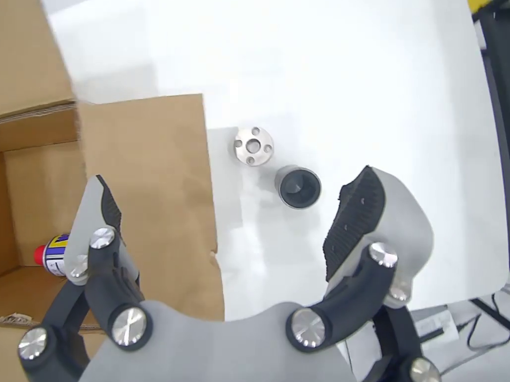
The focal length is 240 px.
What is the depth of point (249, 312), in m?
0.369
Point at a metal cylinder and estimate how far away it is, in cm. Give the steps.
Location: (298, 185)
Opposite edges: (290, 206), (303, 167)
Apparent size = √((303 - 290)² + (206 - 167)²) = 41 px
True size ≈ 5.1 cm
Distance = focal length × true size / apparent size = 240 × 5.1 / 41 = 29.9 cm
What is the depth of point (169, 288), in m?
0.230
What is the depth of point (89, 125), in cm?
22.3
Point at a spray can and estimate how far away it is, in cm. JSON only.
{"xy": [50, 256], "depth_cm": 34.3}
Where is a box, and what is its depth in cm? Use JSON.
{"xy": [25, 151], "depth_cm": 41.7}
